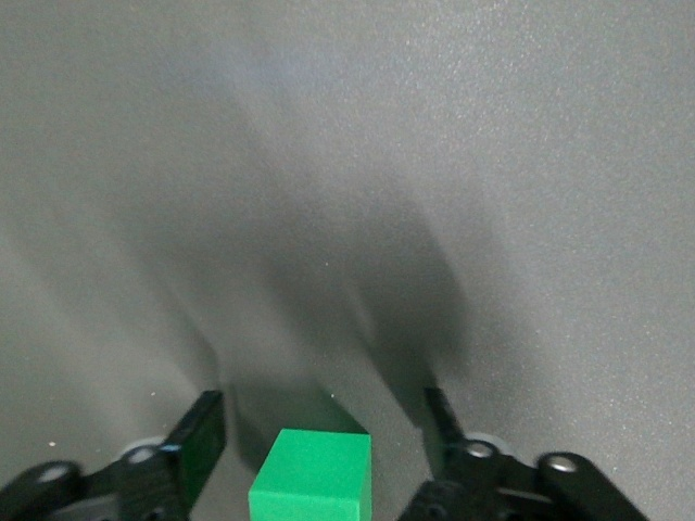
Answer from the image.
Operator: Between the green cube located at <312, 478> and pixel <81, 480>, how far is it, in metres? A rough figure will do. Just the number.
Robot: 0.06
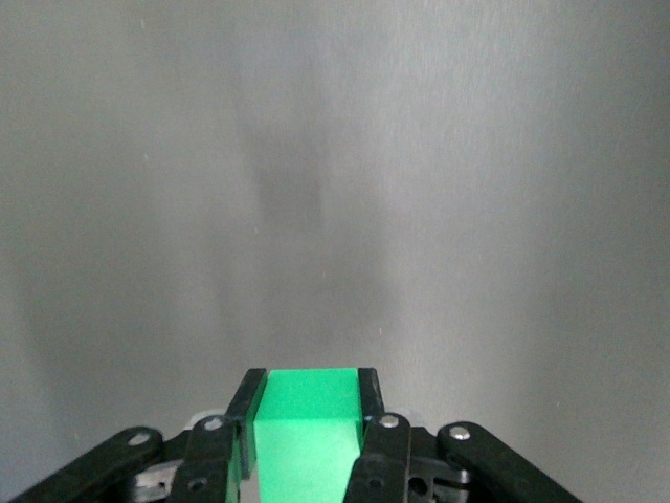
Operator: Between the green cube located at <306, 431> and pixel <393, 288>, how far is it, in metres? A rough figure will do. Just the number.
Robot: 0.15
